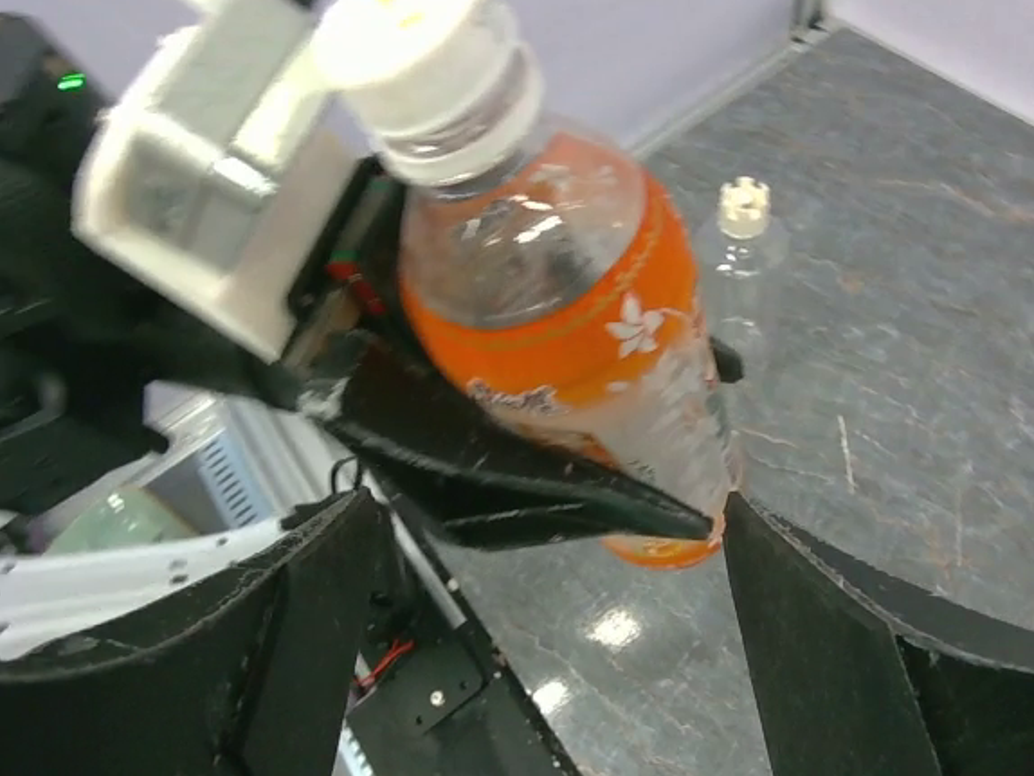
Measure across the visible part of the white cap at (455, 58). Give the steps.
Actual span ≈ 2.9 cm
Edges: (351, 110), (518, 27)
Apparent span = √((518 − 351)² + (110 − 27)²) = 186 px
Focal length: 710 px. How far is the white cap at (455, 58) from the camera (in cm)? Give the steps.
Depth = focal length × actual span ÷ apparent span = 710 × 2.9 ÷ 186 = 11.1 cm
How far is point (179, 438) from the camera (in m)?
0.685
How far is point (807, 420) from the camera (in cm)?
58.3
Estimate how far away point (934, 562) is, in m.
0.513
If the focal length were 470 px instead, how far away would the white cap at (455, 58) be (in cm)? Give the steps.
Depth = focal length × actual span ÷ apparent span = 470 × 2.9 ÷ 186 = 7.3 cm
